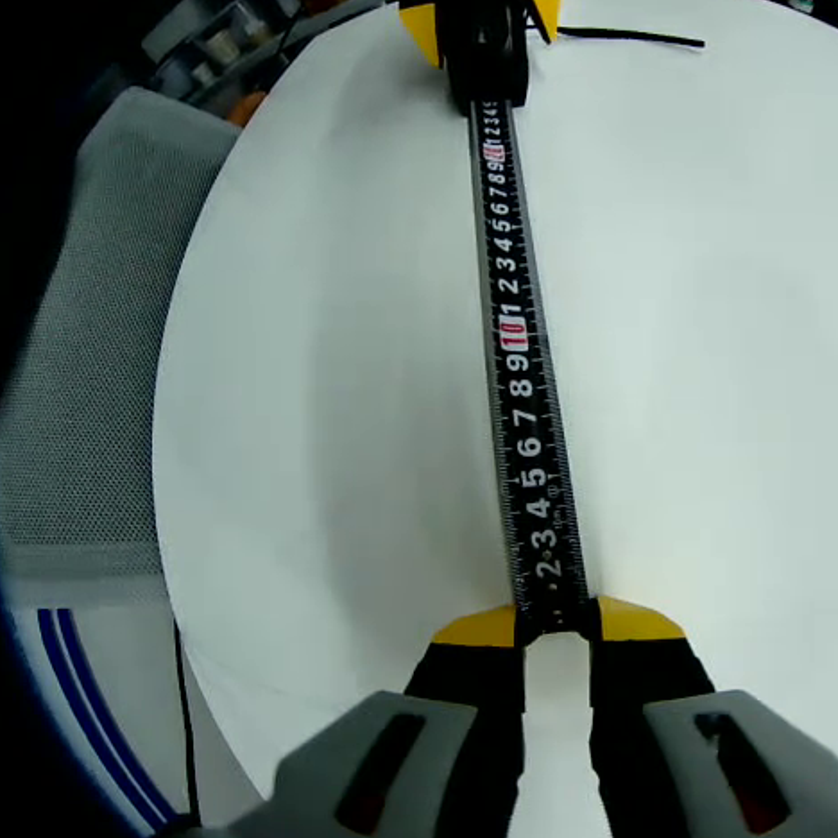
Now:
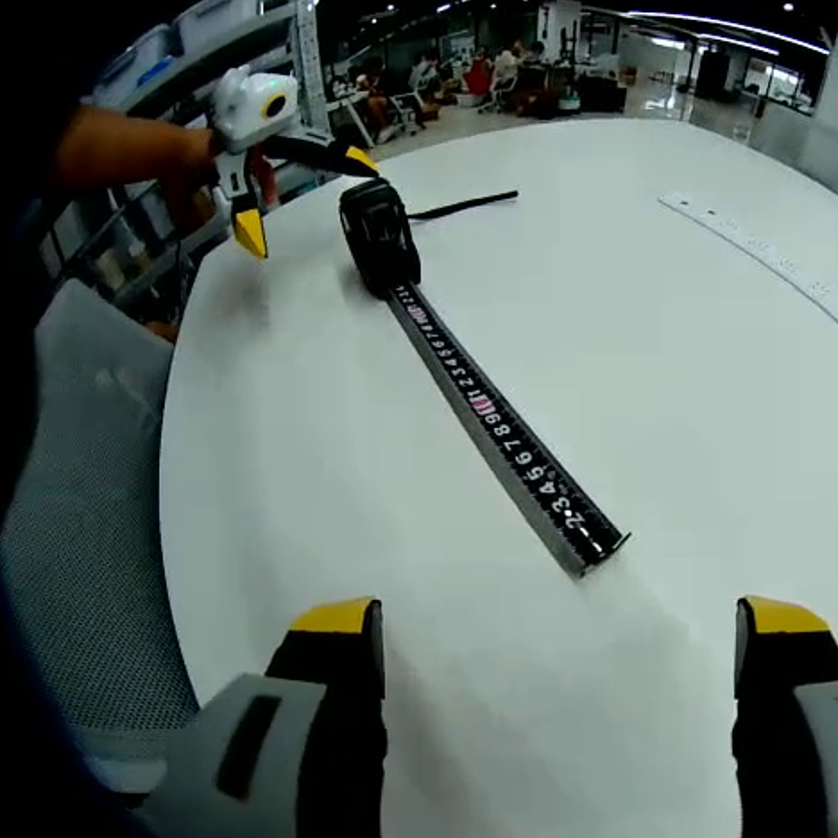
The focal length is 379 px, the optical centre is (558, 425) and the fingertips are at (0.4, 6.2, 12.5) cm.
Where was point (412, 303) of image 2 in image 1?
[496, 132]
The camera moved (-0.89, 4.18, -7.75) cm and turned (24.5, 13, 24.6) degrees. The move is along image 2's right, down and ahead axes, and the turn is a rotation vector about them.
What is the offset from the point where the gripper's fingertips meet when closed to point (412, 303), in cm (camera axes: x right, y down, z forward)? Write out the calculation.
Match in image 1: (496, 132)
Lens distortion: too large to triangulate
Depth by eye ≈ 25.4 cm
Right of the camera ≈ -10.7 cm
Down from the camera ≈ -9.0 cm
From the fingertips = (right, down, depth) − fingertips = (-10.7, -9.0, 25.4) − (0.4, 6.2, 12.5) = (-11.1, -15.2, 12.9) cm
Between the fingers? no
